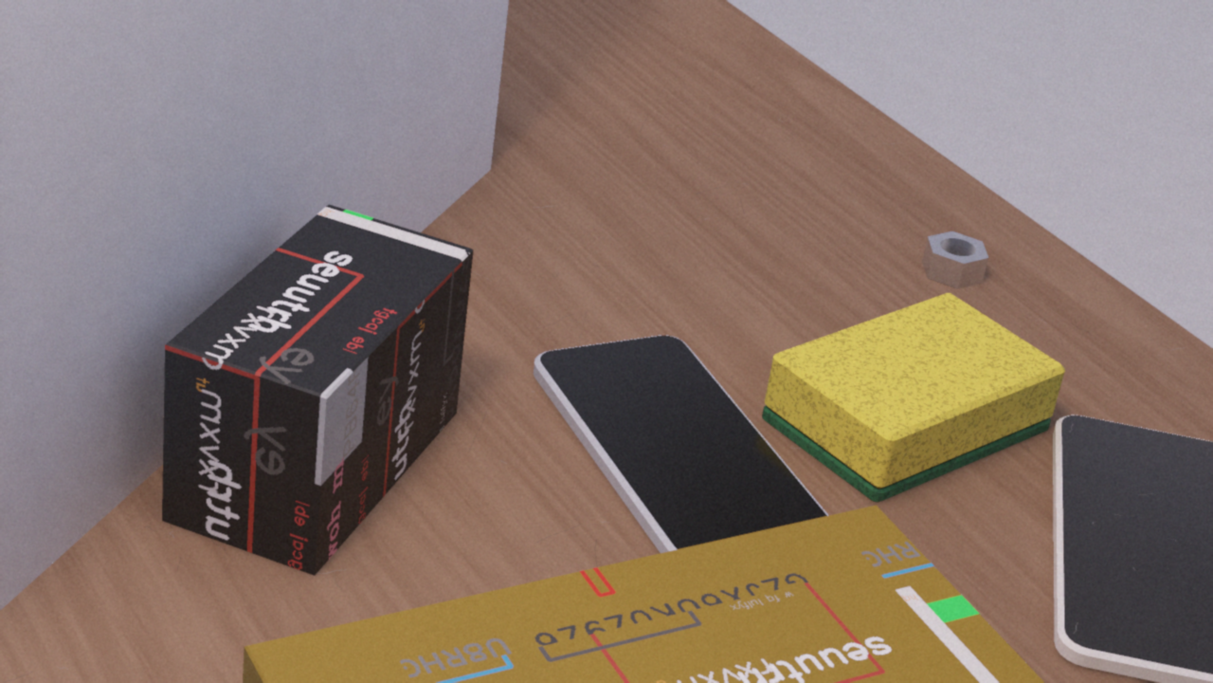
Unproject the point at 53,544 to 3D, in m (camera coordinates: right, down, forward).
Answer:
(-0.187, 0.069, 0.728)

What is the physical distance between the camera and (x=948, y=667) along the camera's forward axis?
2.104 ft

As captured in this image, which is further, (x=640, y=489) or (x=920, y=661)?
(x=640, y=489)

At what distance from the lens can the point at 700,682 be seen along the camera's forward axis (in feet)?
2.040

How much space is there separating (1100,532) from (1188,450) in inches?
3.13

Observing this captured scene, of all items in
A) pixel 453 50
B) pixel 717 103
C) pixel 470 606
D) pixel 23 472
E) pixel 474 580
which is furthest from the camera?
pixel 717 103

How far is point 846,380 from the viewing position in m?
0.833

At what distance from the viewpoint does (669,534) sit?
774mm

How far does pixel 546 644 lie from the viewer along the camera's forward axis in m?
0.627

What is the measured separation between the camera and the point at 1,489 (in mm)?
684

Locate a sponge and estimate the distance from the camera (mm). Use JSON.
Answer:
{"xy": [911, 395], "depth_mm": 830}

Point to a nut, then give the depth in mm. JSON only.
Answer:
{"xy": [954, 260], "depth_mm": 965}

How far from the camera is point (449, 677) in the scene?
2.001ft

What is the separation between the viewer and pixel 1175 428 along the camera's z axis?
0.893m

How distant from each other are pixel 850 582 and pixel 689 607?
0.181ft

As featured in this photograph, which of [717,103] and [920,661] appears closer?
[920,661]

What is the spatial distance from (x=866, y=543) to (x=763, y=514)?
0.347 ft

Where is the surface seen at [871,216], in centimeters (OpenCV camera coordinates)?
(12.6, -5.9, 102.0)

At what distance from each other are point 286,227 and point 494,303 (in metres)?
0.119
